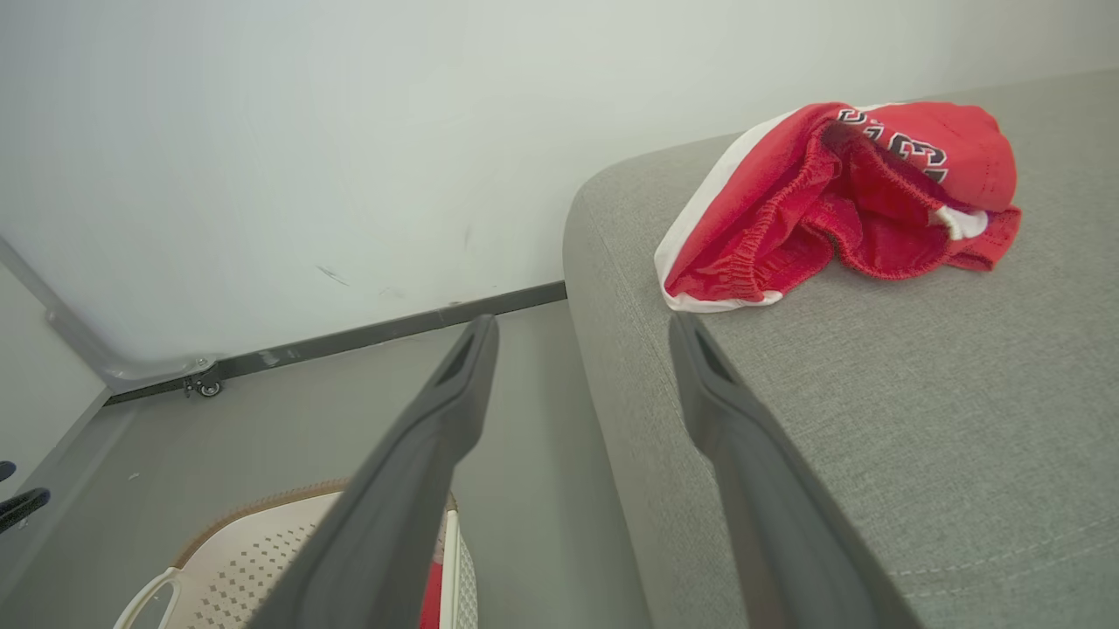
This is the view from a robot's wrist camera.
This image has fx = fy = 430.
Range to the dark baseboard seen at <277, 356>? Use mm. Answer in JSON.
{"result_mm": 907}
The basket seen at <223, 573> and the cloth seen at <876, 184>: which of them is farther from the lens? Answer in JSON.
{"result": "basket"}
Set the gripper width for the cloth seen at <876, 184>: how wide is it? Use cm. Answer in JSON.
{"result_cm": 9.0}
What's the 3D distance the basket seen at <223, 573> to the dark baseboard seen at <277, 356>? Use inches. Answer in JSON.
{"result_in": 21.9}
